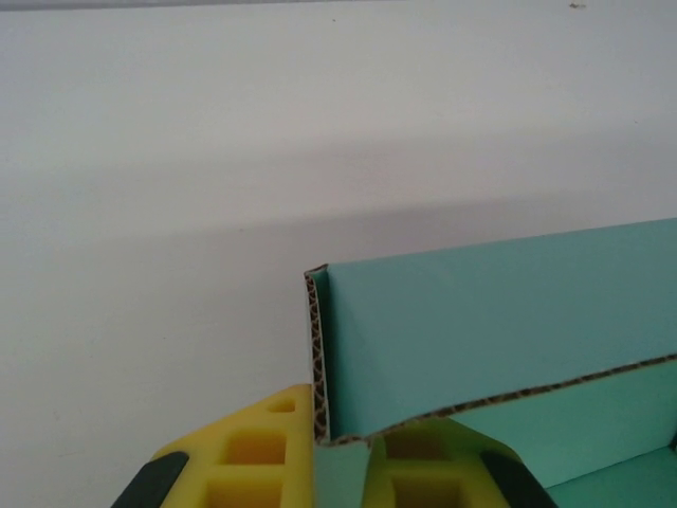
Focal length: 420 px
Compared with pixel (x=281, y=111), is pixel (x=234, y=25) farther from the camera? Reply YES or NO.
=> YES.
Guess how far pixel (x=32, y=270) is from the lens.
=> Approximately 22.5 cm.
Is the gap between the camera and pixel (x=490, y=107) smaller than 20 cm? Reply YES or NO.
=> NO.
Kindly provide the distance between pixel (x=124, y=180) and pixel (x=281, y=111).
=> Approximately 12.0 cm.
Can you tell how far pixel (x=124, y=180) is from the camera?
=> Approximately 26.2 cm.
